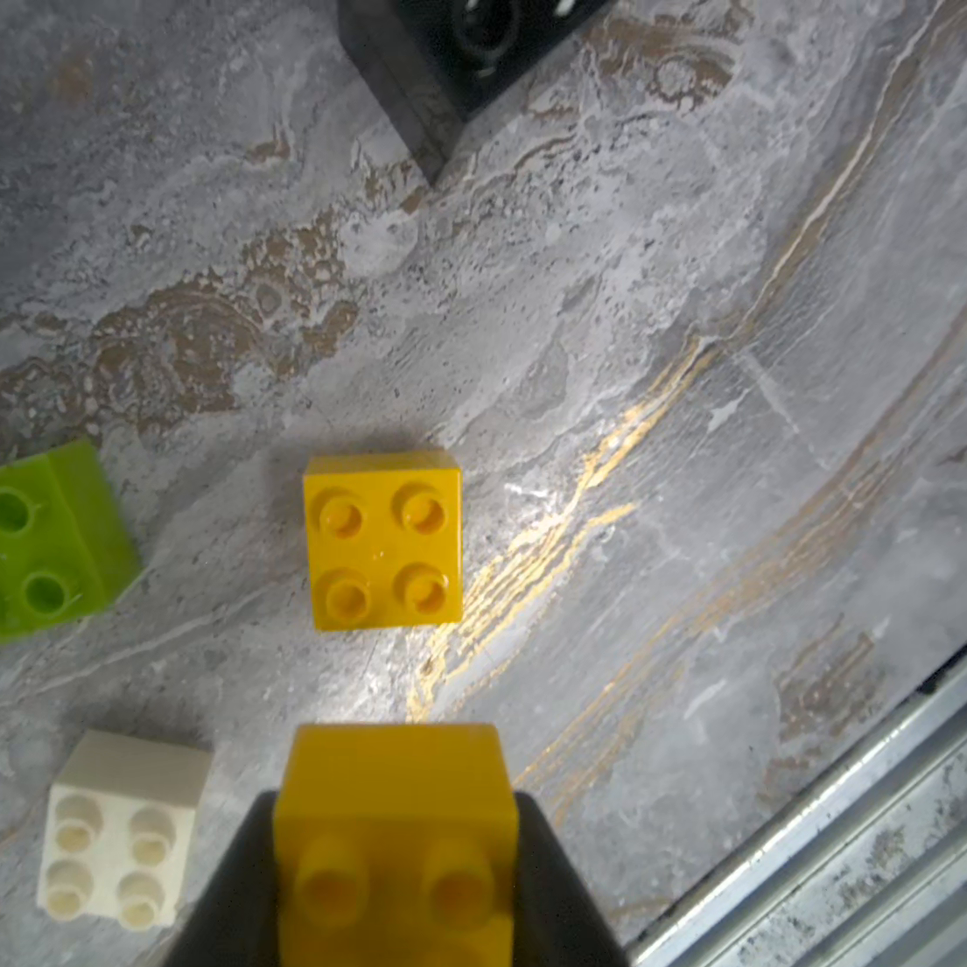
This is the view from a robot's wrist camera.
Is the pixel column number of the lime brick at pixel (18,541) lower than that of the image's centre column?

Yes

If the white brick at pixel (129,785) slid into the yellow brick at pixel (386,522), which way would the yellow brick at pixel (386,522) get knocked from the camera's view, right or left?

Right

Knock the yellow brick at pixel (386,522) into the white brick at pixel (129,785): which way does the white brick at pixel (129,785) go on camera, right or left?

Left

